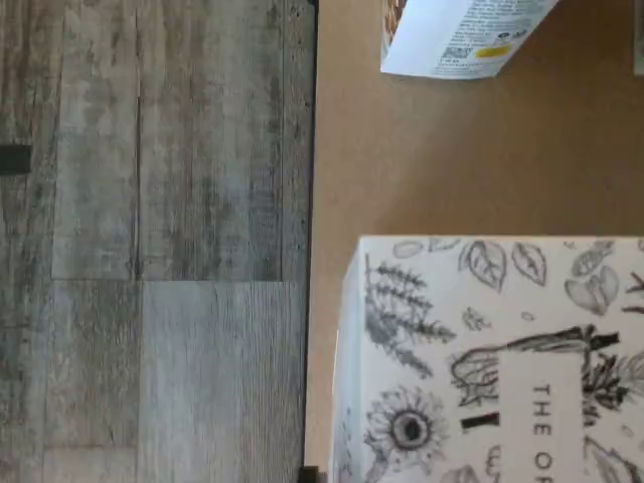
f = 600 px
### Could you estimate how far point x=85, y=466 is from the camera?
352 millimeters

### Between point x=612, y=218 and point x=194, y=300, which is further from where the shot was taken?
point x=194, y=300

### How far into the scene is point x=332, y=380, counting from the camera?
288 millimeters

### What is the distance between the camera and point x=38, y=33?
372 millimeters

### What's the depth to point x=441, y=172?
299 millimeters

